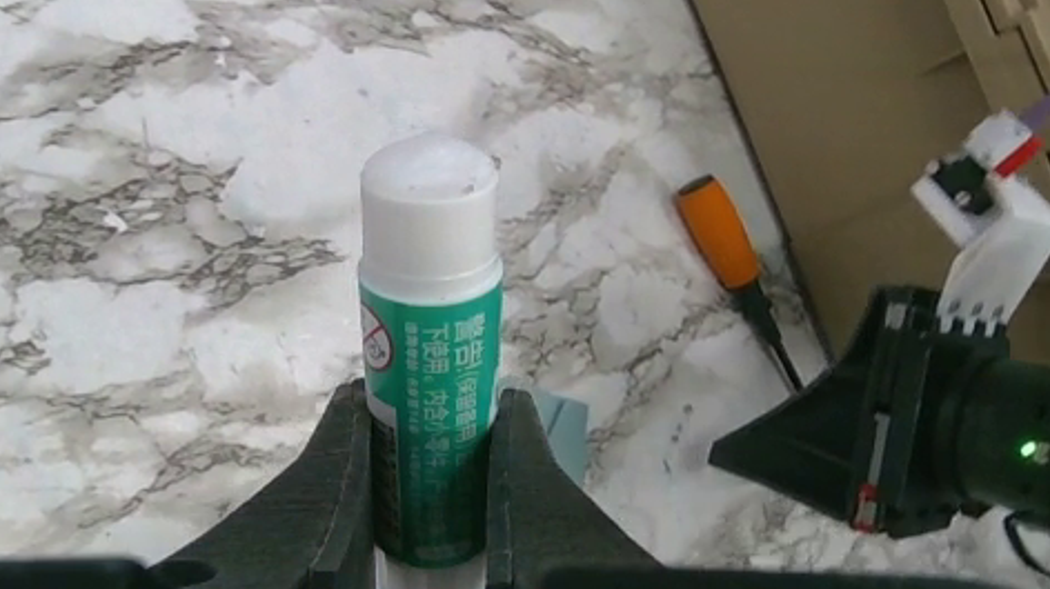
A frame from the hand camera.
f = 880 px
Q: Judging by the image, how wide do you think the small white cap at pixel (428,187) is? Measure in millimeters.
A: About 16 millimeters.
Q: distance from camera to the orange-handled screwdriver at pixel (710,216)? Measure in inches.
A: Roughly 19.2 inches from the viewpoint.
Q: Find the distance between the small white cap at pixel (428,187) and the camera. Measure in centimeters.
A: Roughly 10.4 centimeters.
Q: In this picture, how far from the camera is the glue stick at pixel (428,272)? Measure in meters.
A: Estimated at 0.108 meters.
